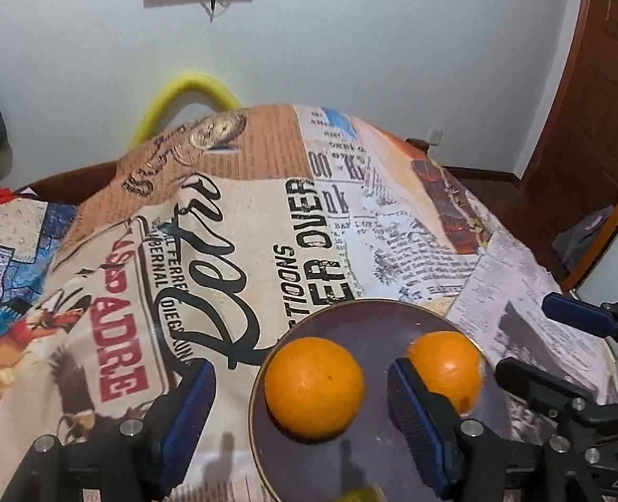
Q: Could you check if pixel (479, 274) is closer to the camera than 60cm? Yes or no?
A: yes
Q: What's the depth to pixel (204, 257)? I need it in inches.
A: about 12.5in
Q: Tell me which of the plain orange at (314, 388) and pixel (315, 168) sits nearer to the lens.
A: the plain orange at (314, 388)
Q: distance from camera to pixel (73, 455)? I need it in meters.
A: about 0.053m
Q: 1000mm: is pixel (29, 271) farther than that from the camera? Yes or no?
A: no
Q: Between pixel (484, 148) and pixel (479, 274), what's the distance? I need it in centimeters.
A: about 187.3cm
